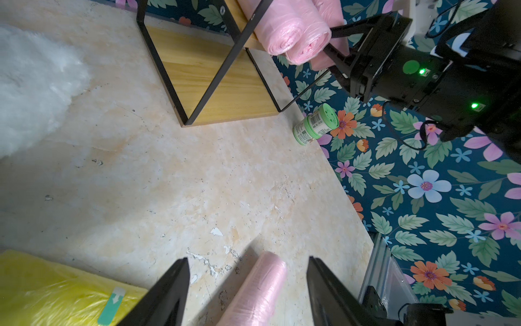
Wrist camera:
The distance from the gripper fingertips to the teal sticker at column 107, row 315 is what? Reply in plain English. 14.5 centimetres in a straight line.
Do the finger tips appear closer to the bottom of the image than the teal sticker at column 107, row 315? No.
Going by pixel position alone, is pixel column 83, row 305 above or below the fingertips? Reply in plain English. Pixel column 83, row 305 appears below the fingertips in the picture.
